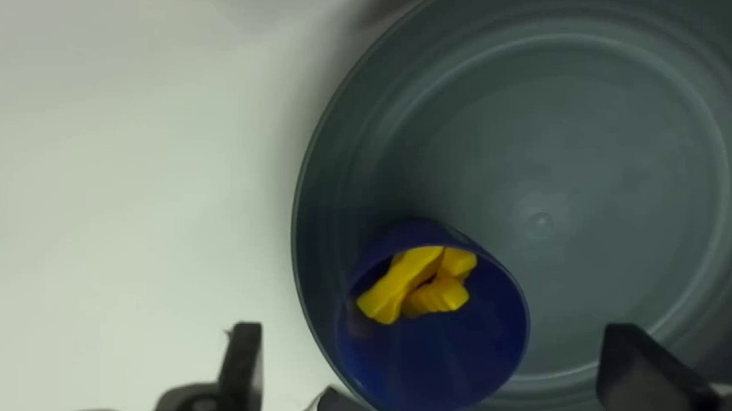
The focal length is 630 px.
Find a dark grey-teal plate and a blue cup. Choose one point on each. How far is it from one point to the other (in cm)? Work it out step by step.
Dark grey-teal plate: at (588, 112), depth ~ 29.9 cm
Blue cup: at (428, 363), depth ~ 28.3 cm
Gap across the image ~ 14.2 cm
Depth gap = 29.9 - 28.3 = 1.6 cm
Total distance = sqrt(gap across the image**2 + depth gap**2) = sqrt(14.2**2 + 1.6**2) = 14.3 cm
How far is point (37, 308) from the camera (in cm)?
34.8
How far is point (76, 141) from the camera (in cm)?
31.5
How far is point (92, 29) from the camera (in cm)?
29.6
